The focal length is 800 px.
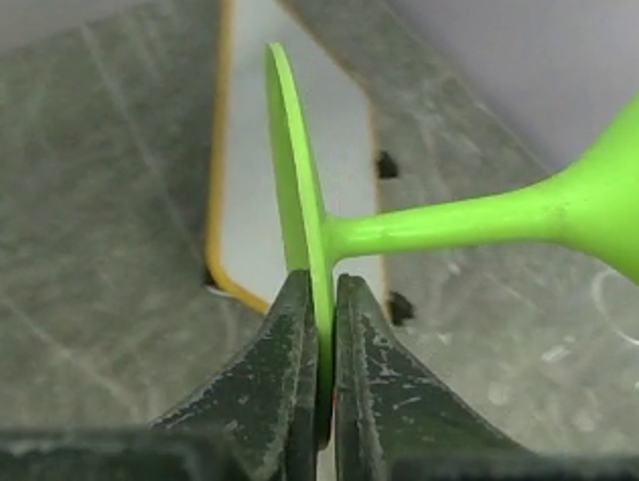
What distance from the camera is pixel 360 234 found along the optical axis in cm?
14.5

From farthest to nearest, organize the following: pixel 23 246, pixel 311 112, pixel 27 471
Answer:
pixel 311 112
pixel 23 246
pixel 27 471

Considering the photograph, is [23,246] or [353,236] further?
[23,246]

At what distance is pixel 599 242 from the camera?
0.148 metres

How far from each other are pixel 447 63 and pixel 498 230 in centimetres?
81.1

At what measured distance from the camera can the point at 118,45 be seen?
28.14 inches

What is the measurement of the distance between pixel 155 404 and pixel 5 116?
0.263 metres

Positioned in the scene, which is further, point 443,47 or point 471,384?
point 443,47

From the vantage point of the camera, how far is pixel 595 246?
15.0 centimetres

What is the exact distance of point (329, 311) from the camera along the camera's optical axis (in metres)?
0.125

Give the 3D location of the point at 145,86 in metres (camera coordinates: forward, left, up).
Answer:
(0.702, 0.154, 0.137)

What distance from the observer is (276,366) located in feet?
0.329

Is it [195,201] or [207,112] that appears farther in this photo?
[207,112]

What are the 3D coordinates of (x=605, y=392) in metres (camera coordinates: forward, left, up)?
(0.719, -0.259, -0.137)

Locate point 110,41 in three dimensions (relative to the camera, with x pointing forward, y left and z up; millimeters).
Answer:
(712, 189, 180)

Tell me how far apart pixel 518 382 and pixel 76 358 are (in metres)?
0.366

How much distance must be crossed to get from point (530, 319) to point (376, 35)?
0.346 meters

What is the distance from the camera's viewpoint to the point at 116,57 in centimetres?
70.6

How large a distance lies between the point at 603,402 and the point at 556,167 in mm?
289

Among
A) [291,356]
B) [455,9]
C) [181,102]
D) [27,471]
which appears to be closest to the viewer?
[27,471]

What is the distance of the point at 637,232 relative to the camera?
5.68 inches

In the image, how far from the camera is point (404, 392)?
0.301 ft

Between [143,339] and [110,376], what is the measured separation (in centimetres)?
3.6
